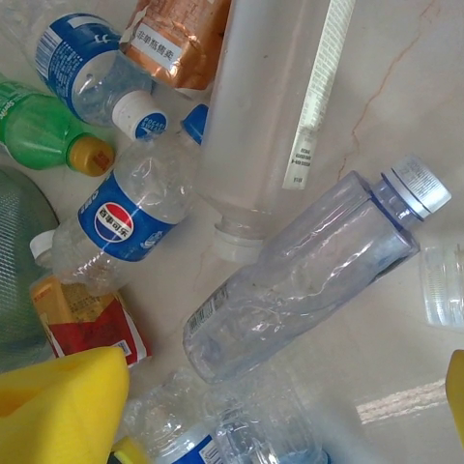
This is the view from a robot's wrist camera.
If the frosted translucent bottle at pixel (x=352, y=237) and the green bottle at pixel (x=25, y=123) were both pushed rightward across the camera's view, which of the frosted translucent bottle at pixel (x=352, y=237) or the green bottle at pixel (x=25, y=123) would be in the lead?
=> the frosted translucent bottle
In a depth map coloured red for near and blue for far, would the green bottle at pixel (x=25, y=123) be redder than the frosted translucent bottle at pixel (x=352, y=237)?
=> no
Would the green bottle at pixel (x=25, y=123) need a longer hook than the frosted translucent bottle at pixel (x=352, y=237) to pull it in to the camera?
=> yes
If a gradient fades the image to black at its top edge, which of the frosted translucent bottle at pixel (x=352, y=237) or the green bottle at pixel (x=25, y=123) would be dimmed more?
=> the green bottle
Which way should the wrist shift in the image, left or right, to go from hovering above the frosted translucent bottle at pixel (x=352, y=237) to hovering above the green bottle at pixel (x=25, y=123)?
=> left
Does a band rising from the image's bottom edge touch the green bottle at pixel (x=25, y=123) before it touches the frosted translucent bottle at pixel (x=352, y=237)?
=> no
